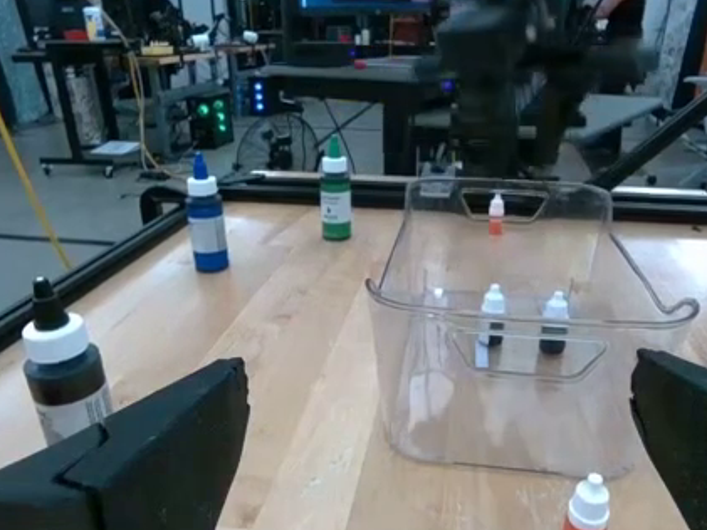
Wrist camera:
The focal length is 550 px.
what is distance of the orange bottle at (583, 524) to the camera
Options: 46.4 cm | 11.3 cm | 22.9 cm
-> 22.9 cm
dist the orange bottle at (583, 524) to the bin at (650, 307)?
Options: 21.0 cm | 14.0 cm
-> 14.0 cm
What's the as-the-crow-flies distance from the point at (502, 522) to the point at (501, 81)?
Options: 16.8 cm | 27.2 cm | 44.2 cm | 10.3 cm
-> 27.2 cm
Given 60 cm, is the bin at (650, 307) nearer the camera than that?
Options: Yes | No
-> Yes
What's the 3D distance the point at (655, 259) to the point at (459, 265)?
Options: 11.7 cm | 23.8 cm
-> 23.8 cm
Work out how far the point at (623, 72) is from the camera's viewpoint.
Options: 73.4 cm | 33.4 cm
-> 33.4 cm
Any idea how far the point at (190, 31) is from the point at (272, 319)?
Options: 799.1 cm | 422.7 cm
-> 422.7 cm
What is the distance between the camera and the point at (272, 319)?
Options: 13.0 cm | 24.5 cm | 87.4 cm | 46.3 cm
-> 46.3 cm
